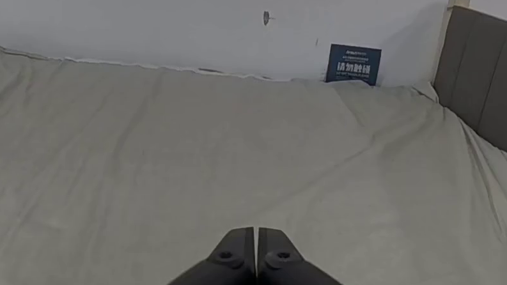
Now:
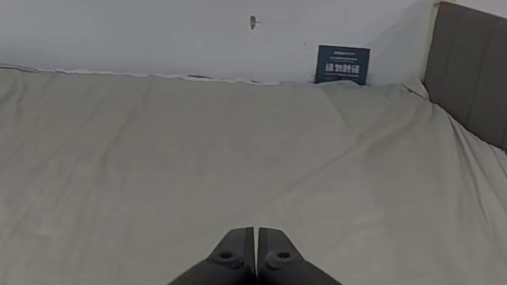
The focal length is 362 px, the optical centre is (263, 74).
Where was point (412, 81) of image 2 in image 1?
[422, 84]
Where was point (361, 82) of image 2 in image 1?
[372, 82]
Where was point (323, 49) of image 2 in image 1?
[335, 48]
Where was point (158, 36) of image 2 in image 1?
[170, 28]
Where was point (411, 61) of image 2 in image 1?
[422, 64]
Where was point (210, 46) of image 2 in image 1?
[221, 41]
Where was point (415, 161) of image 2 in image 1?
[428, 163]
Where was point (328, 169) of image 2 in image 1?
[343, 168]
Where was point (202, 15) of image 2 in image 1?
[215, 9]
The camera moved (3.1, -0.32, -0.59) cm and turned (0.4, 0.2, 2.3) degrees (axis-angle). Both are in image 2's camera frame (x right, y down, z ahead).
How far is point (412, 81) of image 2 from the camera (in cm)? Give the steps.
In image 1: (422, 84)
Lens distortion: too large to triangulate
Depth by eye: about 115.0 cm
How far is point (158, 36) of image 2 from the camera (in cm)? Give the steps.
In image 1: (170, 28)
Lens distortion: small
With the camera's turn undone = (170, 28) rotated by (-0.4, -0.2, -2.3) degrees = (167, 34)
Shift in x = 167 - 158 = 9 px, too small to triangulate
Depth by eye: about 117.2 cm
